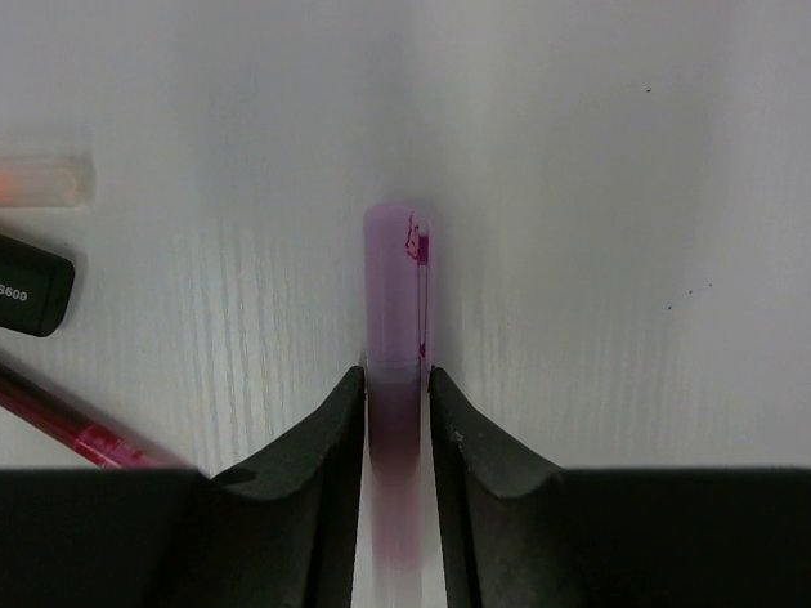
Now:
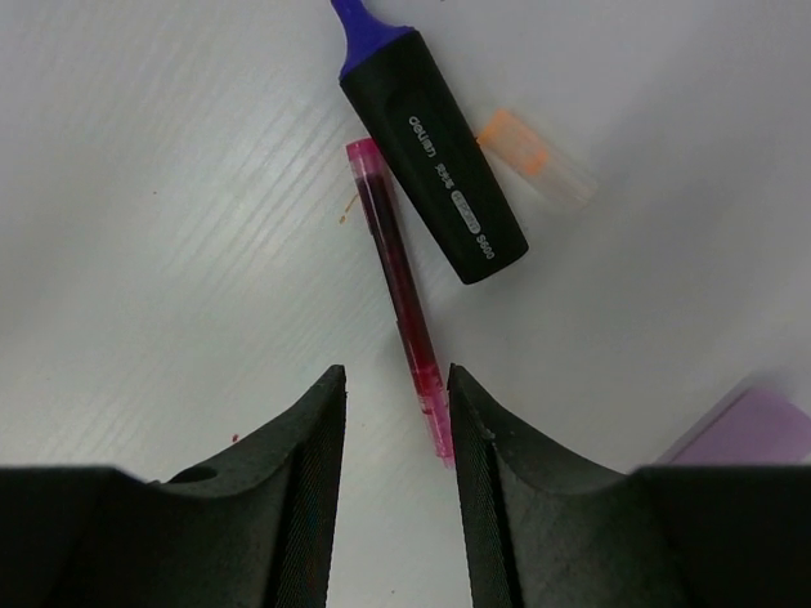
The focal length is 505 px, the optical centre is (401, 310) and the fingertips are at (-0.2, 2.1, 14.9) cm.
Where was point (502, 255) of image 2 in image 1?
[34, 286]
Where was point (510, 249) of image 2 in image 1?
[44, 272]
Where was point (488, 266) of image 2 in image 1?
[37, 307]
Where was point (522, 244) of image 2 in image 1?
[56, 260]
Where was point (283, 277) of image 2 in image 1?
out of view
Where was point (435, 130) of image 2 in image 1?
out of view
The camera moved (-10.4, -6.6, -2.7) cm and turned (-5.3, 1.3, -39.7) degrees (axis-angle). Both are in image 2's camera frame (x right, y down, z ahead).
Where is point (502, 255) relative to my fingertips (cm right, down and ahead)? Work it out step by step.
Same point in image 1: (34, 286)
Lens distortion: small
With the camera's turn undone = (34, 286) rotated by (5.3, -1.3, 39.7) degrees = (126, -3)
Parallax in x = 126 − 502 = -376 px
Pixels from centre = 126 − 401 = -275 px
Depth = (focal length × move right − pixels from centre × move ahead) ÷ parallax = (505 × (-10.4) − (-275) × (-2.7)) ÷ (-376) = (-5252 − 742.5) ÷ (-376) = -5994.5 ÷ (-376) = 15.9 cm
Right of the camera = (x − centre x) × depth ÷ focal length = (502 − 401) × 15.9 ÷ 505 = 3.2 cm
Down from the camera = (y − centre y) × depth ÷ focal length = (255 − 310) × 15.9 ÷ 505 = -1.7 cm
From the fingertips = (right, down, depth) − fingertips = (3.2, -1.7, 15.9) − (-0.2, 2.1, 14.9) = (3.4, -3.8, 1.0) cm
Is that point where the fingertips would close? no
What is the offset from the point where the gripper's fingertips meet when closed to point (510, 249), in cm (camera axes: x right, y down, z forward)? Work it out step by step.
Same point in image 1: (44, 272)
Lens distortion: small
With the camera's turn undone = (44, 272) rotated by (5.3, -1.3, 39.7) degrees = (144, -8)
Parallax in x = 144 − 510 = -366 px
Pixels from centre = 144 − 401 = -257 px
Depth = (focal length × move right − pixels from centre × move ahead) ÷ parallax = (505 × (-10.4) − (-257) × (-2.7)) ÷ (-366) = (-5252 − 693.9) ÷ (-366) = -5945.9 ÷ (-366) = 16.2 cm
Right of the camera = (x − centre x) × depth ÷ focal length = (510 − 401) × 16.2 ÷ 505 = 3.5 cm
Down from the camera = (y − centre y) × depth ÷ focal length = (249 − 310) × 16.2 ÷ 505 = -2.0 cm
From the fingertips = (right, down, depth) − fingertips = (3.5, -2.0, 16.2) − (-0.2, 2.1, 14.9) = (3.7, -4.1, 1.3) cm
Is that point where the fingertips would close? no
